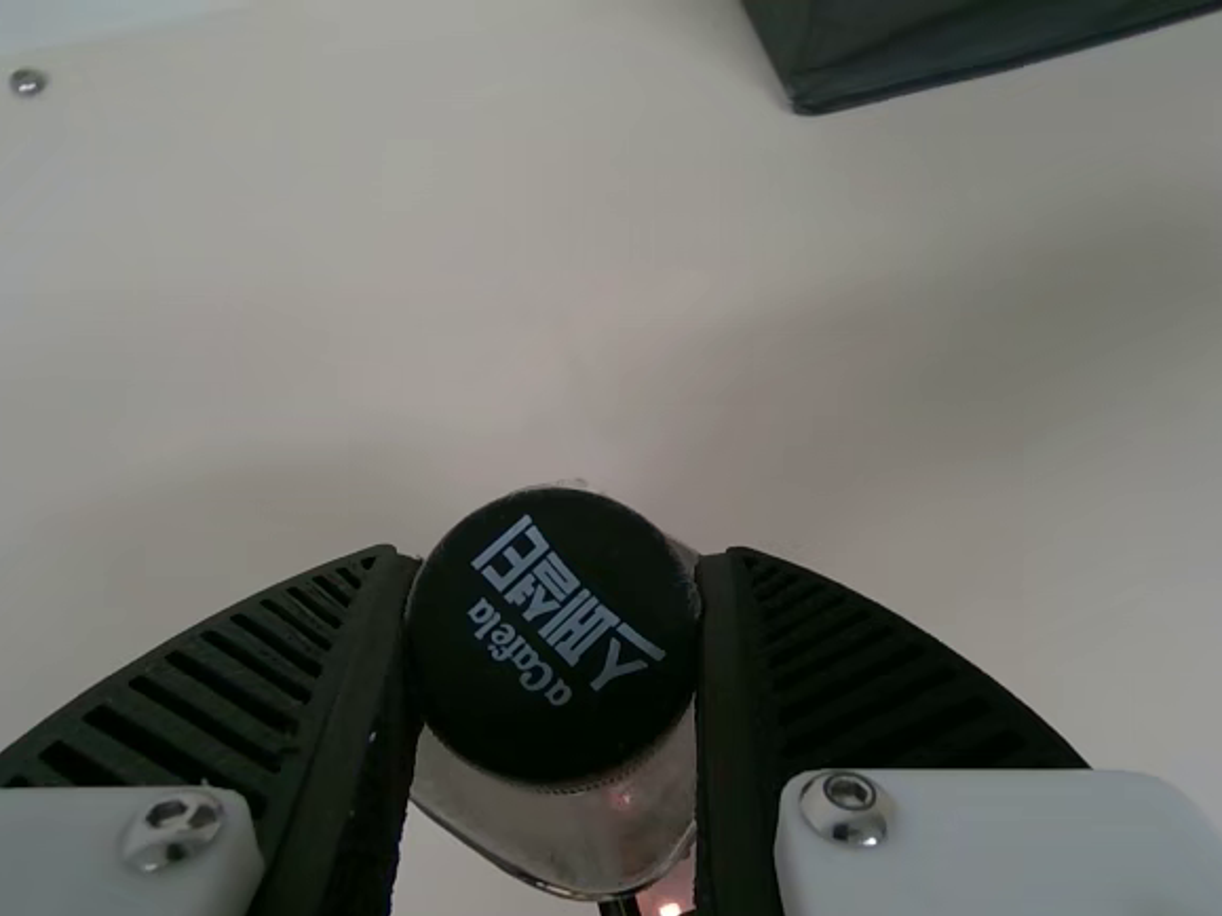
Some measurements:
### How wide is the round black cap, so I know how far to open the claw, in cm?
3.8 cm.

